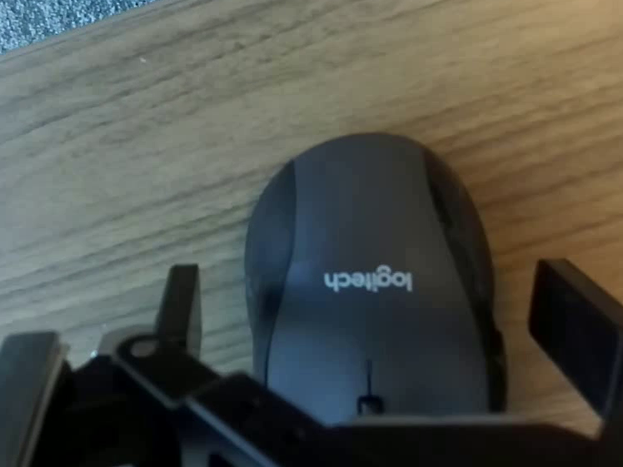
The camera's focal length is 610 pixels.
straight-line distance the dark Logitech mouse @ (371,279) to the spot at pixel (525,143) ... 6.7 cm
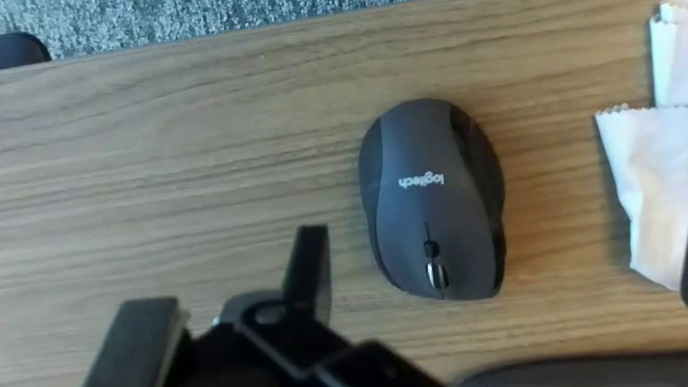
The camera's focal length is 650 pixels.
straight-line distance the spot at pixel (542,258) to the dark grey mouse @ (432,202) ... 7.9 cm
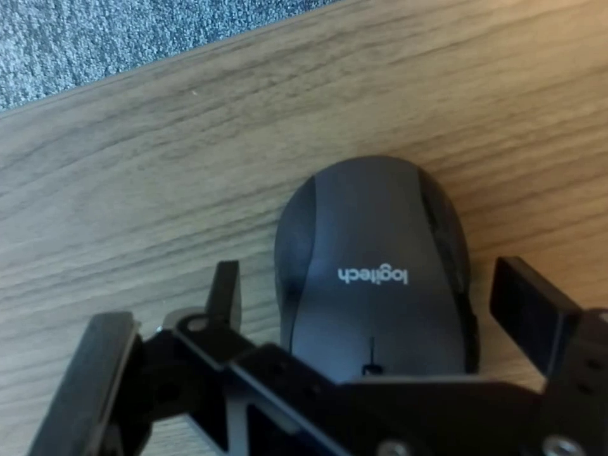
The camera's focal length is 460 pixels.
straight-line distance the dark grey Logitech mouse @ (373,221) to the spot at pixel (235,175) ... 6.1 cm
